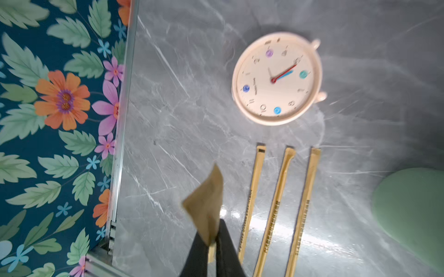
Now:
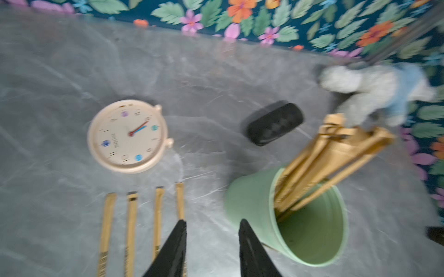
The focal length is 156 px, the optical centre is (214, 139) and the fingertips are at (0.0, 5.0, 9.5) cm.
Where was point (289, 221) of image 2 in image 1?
out of view
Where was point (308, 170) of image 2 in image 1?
out of view
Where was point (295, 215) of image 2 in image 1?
out of view
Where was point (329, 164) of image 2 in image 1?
out of view
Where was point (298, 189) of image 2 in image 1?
out of view
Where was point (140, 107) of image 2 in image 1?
[289, 43]
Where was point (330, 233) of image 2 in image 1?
out of view
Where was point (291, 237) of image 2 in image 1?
out of view
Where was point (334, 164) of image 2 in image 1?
out of view
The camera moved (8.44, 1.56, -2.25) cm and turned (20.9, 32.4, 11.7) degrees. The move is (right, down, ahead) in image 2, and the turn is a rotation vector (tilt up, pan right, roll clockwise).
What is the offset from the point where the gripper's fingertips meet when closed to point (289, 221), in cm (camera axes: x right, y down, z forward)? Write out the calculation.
Match in image 1: out of view, so can't triangulate
Estimated depth ≈ 24.7 cm
Right of the camera ≈ 11.9 cm
Down from the camera ≈ 12.3 cm
From the fingertips = (right, down, depth) - fingertips = (11.9, 12.3, 24.7) - (0.0, 5.0, 9.5) = (11.9, 7.3, 15.2) cm
Between the fingers? no
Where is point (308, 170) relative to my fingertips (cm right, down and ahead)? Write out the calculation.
Match in image 1: out of view, so can't triangulate
Estimated depth ≈ 17.3 cm
Right of the camera ≈ 10.5 cm
Down from the camera ≈ 3.2 cm
From the fingertips = (right, down, depth) - fingertips = (10.5, 3.2, 17.3) - (0.0, 5.0, 9.5) = (10.5, -1.8, 7.8) cm
Between the fingers? no
